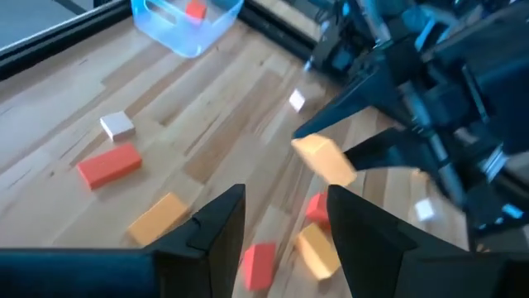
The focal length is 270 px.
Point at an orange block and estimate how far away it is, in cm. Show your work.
Pixel: (107, 166)
Edges: (105, 153), (116, 178)
Size in pixels = √((116 − 105)² + (178 − 153)²) = 27 px
Real size ≈ 3.2 cm
Depth = focal length × real size / size in pixels = 270 × 3.2 / 27 = 32.0 cm
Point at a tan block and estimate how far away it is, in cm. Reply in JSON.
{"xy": [150, 227], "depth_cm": 28.9}
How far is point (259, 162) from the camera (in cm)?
40.4
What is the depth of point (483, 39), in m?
0.16
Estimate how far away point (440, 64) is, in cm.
17.1
